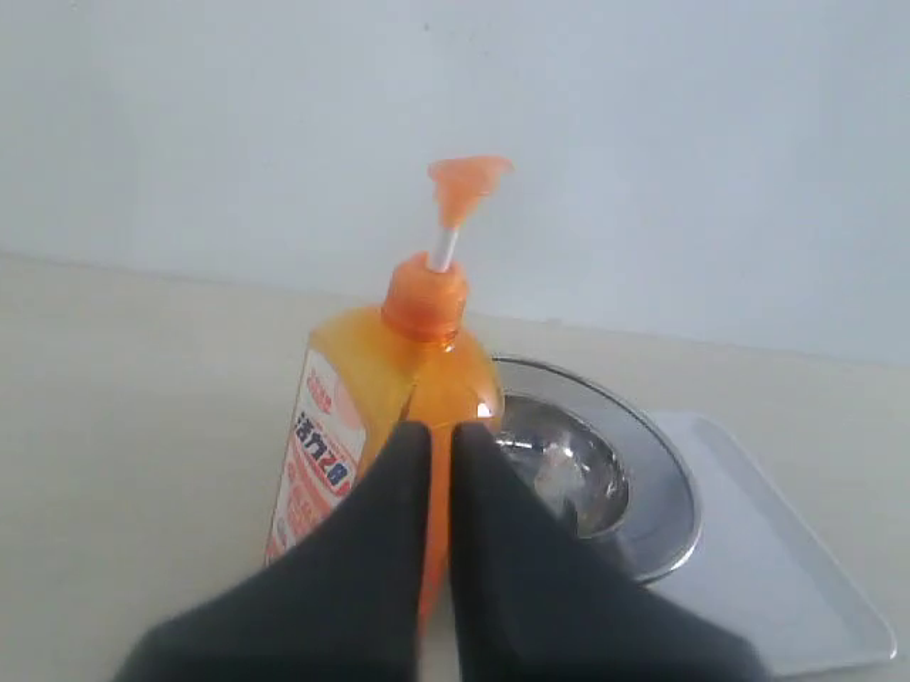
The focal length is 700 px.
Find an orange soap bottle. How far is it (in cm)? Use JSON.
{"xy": [395, 361], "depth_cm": 30.3}
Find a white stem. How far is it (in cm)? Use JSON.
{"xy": [441, 259], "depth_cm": 29.5}
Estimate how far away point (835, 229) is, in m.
0.800
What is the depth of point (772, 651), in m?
0.488
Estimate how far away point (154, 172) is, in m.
0.637
